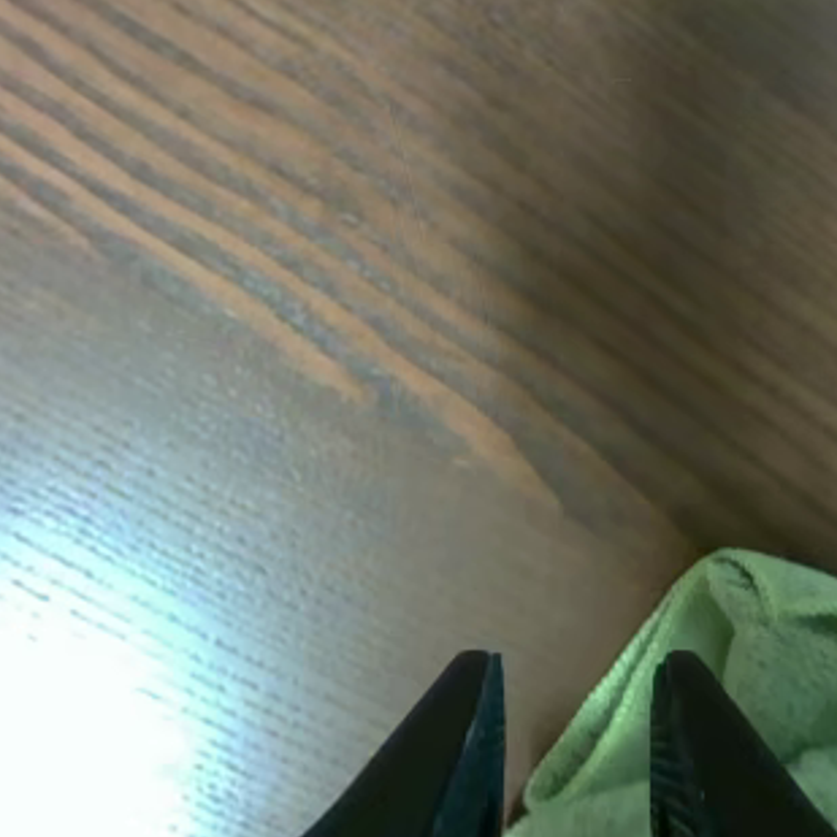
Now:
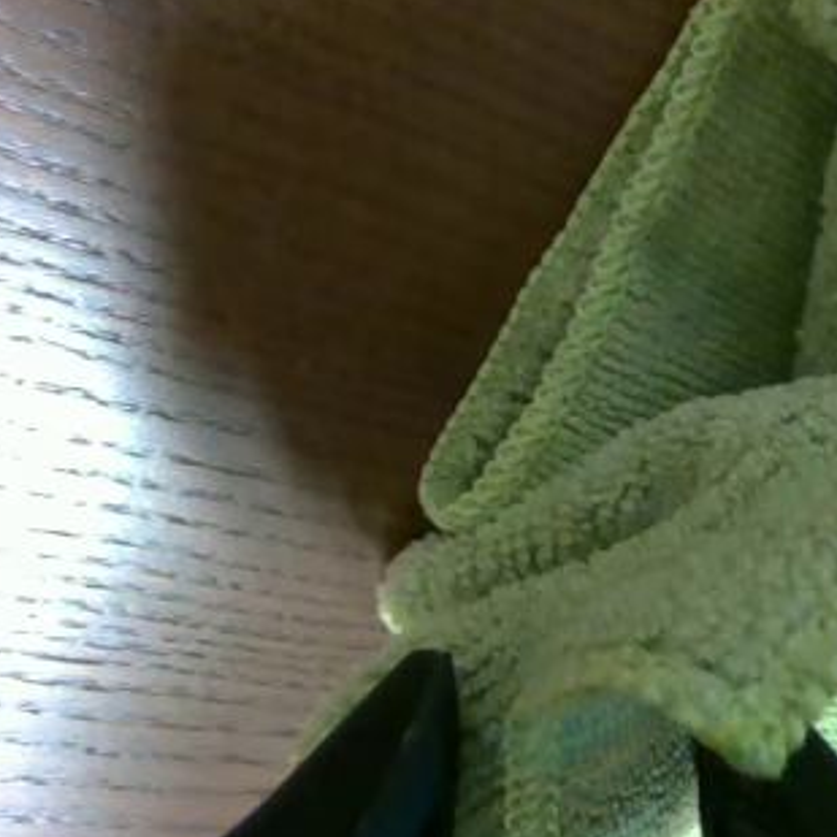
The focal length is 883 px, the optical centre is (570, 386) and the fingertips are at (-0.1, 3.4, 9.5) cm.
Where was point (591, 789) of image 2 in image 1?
out of view
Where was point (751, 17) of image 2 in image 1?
[695, 593]
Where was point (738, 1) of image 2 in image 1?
[684, 590]
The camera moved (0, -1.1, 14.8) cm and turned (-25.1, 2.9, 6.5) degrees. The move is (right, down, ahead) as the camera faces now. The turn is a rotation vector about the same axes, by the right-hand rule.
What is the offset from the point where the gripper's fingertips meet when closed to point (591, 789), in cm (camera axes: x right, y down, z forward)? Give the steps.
Same point in image 1: out of view, so can't triangulate
Estimated depth: about 7.9 cm
Right of the camera = (x - centre x) * depth / focal length = (591 - 570) * 7.9 / 883 = 0.2 cm
Down from the camera = (y - centre y) * depth / focal length = (789 - 386) * 7.9 / 883 = 3.6 cm
Offset = (right, down, depth) - fingertips = (0.2, 3.6, 7.9) - (-0.1, 3.4, 9.5) = (0.3, 0.2, -1.6) cm
Would the fingertips close on that exact spot? yes
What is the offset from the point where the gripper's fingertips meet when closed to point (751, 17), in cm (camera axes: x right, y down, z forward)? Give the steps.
Same point in image 1: (695, 593)
Lens distortion: small
Corrected for the turn = (695, 593) rotated by (25.1, -2.9, -6.5) degrees = (649, 188)
Parallax in y = 188 - 17 = 171 px
Pixels from centre = 188 - 386 = -198 px
Depth = (focal length * move down - pixels from centre * move ahead) / parallax = (883 * (-1.1) - (-198) * 14.8) / 171 = (-971.3 - (-2930.4)) / 171 = 1959.1 / 171 = 11.5 cm
Right of the camera = (x - centre x) * depth / focal length = (751 - 570) * 11.5 / 883 = 2.4 cm
Down from the camera = (y - centre y) * depth / focal length = (17 - 386) * 11.5 / 883 = -4.8 cm
Offset = (right, down, depth) - fingertips = (2.4, -4.8, 11.5) - (-0.1, 3.4, 9.5) = (2.5, -8.2, 2.0) cm
Would the fingertips close on that exact spot? no
